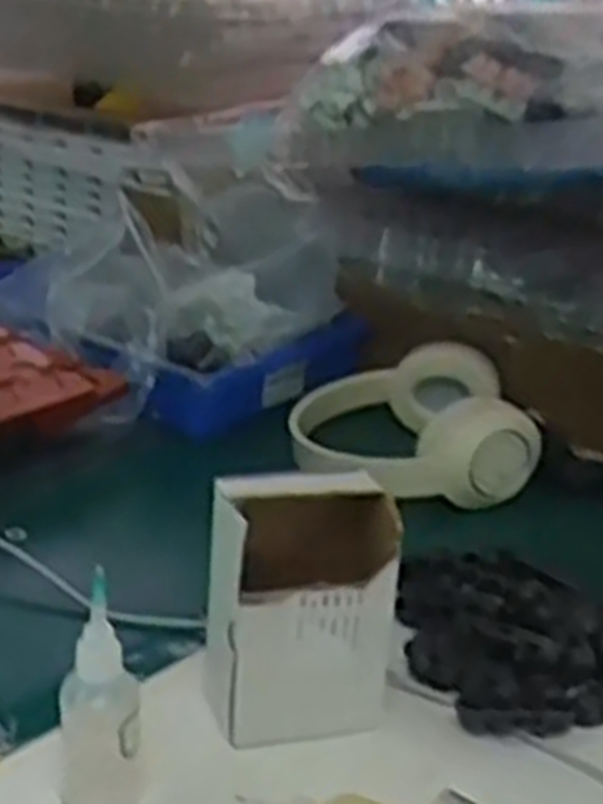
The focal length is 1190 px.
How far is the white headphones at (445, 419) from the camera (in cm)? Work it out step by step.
Opposite edges: (293, 406), (543, 447)
True span ≈ 20.4 cm
Span in pixels = sqrt((543 - 293)^2 + (447 - 406)^2) = 253 px
Distance = focal length * true span / span in pixels = 1190 * 20.4 / 253 = 96.0 cm
